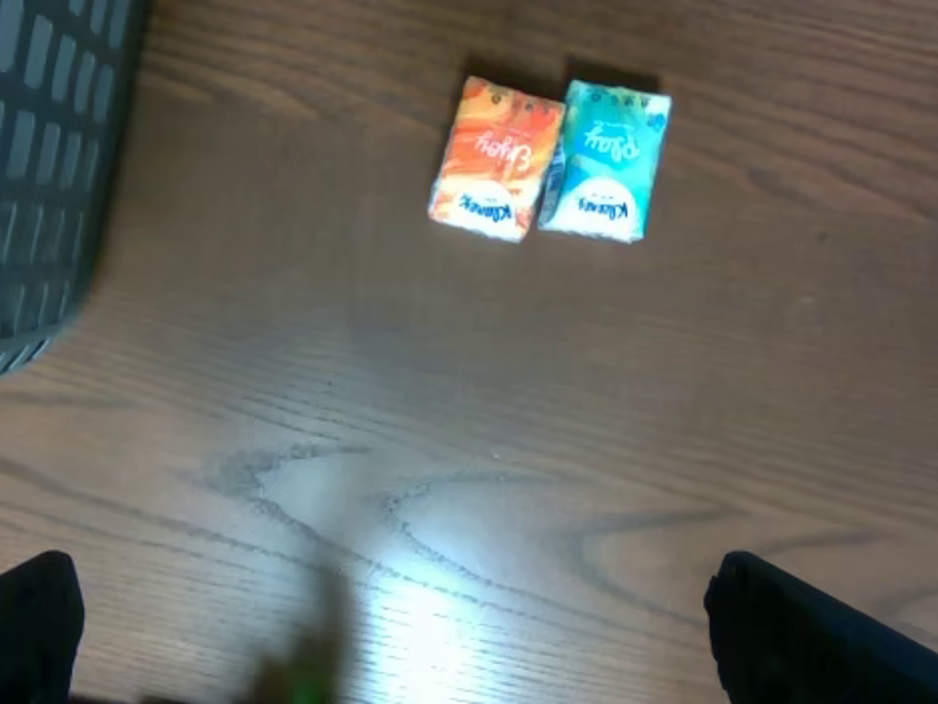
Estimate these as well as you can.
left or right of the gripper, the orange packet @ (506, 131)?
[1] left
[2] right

2

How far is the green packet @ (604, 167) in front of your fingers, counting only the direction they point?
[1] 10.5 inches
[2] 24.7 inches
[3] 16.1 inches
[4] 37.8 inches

1

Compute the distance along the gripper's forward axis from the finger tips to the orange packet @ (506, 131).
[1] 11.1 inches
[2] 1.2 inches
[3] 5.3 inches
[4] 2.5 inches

1

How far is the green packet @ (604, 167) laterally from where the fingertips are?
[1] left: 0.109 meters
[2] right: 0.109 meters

2

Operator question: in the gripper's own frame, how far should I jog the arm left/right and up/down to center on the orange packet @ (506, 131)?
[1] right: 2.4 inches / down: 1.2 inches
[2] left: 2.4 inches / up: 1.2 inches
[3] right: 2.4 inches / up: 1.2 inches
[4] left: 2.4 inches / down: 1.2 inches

3

